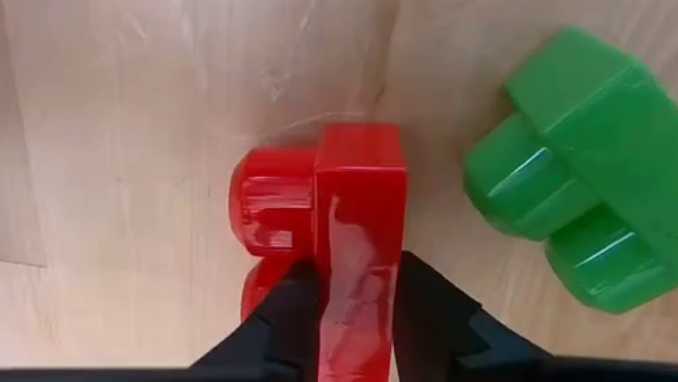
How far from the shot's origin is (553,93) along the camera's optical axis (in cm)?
8.5

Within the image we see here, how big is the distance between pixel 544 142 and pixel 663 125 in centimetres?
1.9

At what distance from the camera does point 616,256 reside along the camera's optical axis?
9.6cm

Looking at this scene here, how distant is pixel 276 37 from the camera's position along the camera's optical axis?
102 mm

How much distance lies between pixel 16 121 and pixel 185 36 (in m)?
0.051

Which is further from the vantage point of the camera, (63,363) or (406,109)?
(63,363)

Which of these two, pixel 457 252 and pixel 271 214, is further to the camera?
pixel 457 252

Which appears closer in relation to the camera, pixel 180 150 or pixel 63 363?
pixel 180 150

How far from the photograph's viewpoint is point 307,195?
0.311ft

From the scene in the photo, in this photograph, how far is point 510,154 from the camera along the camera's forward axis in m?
0.088

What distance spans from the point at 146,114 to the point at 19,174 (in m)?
0.042

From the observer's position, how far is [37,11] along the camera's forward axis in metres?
0.097

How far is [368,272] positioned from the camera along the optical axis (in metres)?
0.091

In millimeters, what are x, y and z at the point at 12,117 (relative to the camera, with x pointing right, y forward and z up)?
(-84, 107, 19)

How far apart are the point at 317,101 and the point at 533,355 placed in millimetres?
72

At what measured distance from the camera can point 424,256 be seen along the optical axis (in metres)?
0.128

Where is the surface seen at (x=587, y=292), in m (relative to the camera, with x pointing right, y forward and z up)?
(0.056, 0.102, -0.023)

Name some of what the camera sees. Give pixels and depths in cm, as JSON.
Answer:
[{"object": "small red studded brick", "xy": [337, 249], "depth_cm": 8.9}, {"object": "green studded brick", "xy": [593, 182], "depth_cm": 8.5}]
